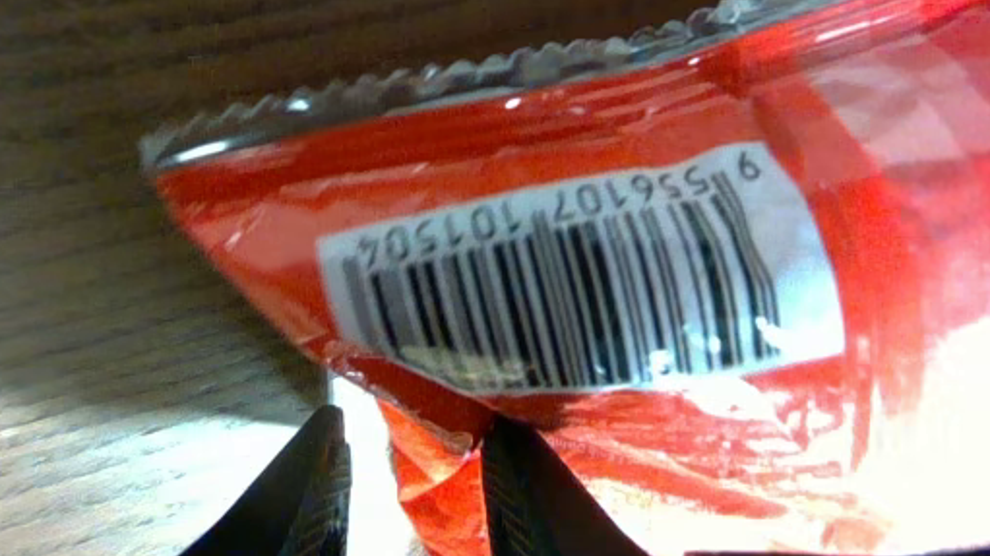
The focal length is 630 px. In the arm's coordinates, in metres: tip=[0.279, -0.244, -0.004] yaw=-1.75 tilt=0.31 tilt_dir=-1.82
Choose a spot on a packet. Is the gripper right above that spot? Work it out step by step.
Packet: at (651, 243)
Going straight down, the gripper lands at: (402, 440)
Error right in the picture ≈ 0.024 m
Error up in the picture ≈ 0.039 m
Picture right, in the arm's axes = (cos(yaw), sin(yaw)) = (cos(-1.75), sin(-1.75)) = (-0.178, -0.984)
Picture up, in the arm's axes = (-sin(yaw), cos(yaw)) = (0.984, -0.178)
Move = error right * picture right + error up * picture up = 0.024 * (-0.178, -0.984) + 0.039 * (0.984, -0.178) = (0.034, -0.031) m
New position = tip + move = (0.279, -0.244) + (0.034, -0.031) = (0.313, -0.275) m
Distance to move = sqrt(0.034^2 + (-0.031)^2) = 0.046 m
Lined up (within 0.02 m)? 0.046 >= 0.02, so no
